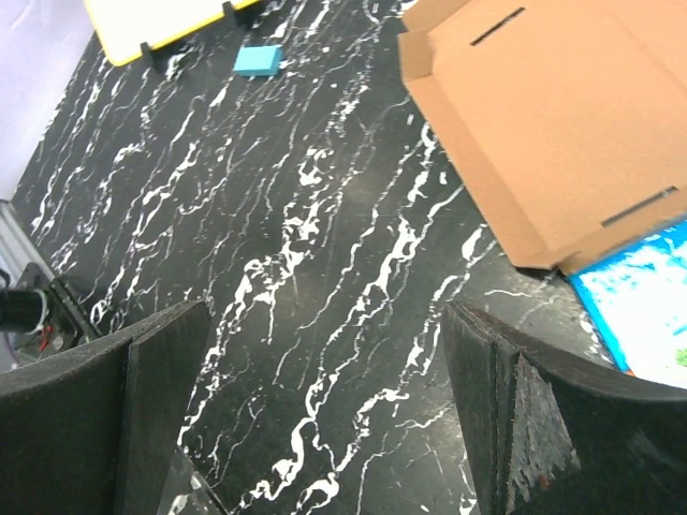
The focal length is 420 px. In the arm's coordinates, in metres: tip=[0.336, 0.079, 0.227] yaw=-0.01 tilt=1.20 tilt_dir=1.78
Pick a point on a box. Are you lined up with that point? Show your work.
Box: pixel (552, 101)
Where the gripper would land if lowered straight down: (461, 344)
Offset right in the picture ≈ 0.088 m
Offset up in the picture ≈ 0.184 m
Picture right, in the arm's axes = (cos(yaw), sin(yaw)) = (cos(-0.01), sin(-0.01)) = (1.000, -0.010)
Picture up, in the arm's axes = (-sin(yaw), cos(yaw)) = (0.010, 1.000)
Move = offset right * picture right + offset up * picture up = 0.088 * (1.000, -0.010) + 0.184 * (0.010, 1.000) = (0.090, 0.183) m
Goal = tip + move = (0.336, 0.079) + (0.090, 0.183) = (0.426, 0.262) m
Distance to move = sqrt(0.090^2 + 0.183^2) = 0.204 m
Lined up (within 0.02 m)? 0.204 >= 0.02, so no
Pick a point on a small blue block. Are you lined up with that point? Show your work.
Small blue block: pixel (256, 61)
Where the gripper would land if lowered straight down: (461, 344)
Offset right in the picture ≈ -0.203 m
Offset up in the picture ≈ 0.326 m
Picture right, in the arm's axes = (cos(yaw), sin(yaw)) = (cos(-0.01), sin(-0.01)) = (1.000, -0.010)
Picture up, in the arm's axes = (-sin(yaw), cos(yaw)) = (0.010, 1.000)
Move = offset right * picture right + offset up * picture up = -0.203 * (1.000, -0.010) + 0.326 * (0.010, 1.000) = (-0.200, 0.328) m
Goal = tip + move = (0.336, 0.079) + (-0.200, 0.328) = (0.136, 0.407) m
Distance to move = sqrt((-0.200)^2 + 0.328^2) = 0.384 m
Lined up (within 0.02 m)? 0.384 >= 0.02, so no
